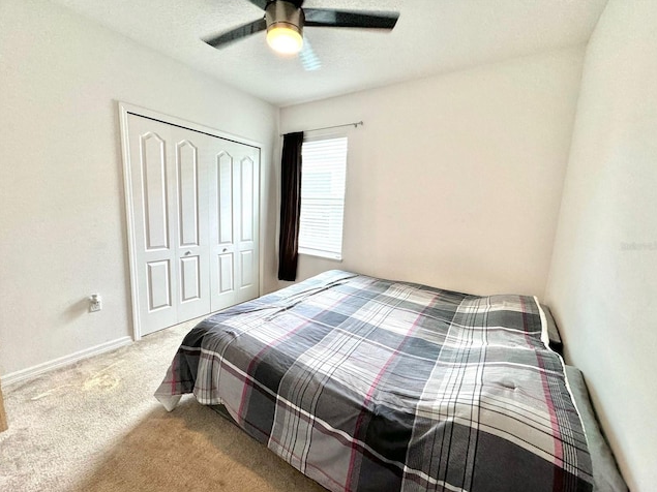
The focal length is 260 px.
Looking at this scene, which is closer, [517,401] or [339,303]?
[517,401]

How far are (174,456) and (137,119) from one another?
2.41 metres

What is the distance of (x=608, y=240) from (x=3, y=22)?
3399 mm

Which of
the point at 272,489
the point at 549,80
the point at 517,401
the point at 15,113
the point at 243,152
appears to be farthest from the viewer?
the point at 243,152

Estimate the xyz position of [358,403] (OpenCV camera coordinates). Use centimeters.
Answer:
(12, 61, 100)

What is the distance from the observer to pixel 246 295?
11.1ft

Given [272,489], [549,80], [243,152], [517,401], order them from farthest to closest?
1. [243,152]
2. [549,80]
3. [272,489]
4. [517,401]

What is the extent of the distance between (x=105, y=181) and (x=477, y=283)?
324 centimetres

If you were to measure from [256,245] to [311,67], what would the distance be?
6.81 feet

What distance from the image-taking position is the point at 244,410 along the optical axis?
1.26 m

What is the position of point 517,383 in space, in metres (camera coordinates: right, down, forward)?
(0.70, 0.51, 0.95)

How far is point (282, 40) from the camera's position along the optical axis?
4.81 feet

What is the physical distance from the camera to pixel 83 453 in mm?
1302

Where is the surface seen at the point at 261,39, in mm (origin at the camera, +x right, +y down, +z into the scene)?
(-510, -1567, 1970)

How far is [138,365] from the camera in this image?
201 centimetres

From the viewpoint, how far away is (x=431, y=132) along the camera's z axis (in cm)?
241

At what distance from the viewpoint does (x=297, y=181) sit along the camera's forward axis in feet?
10.5

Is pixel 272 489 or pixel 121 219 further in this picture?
pixel 121 219

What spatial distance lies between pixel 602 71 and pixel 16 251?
12.1 ft

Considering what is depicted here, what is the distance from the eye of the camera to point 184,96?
2.42 m

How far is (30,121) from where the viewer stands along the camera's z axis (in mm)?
1682

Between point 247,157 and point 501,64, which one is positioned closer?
point 501,64

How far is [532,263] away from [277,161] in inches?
117
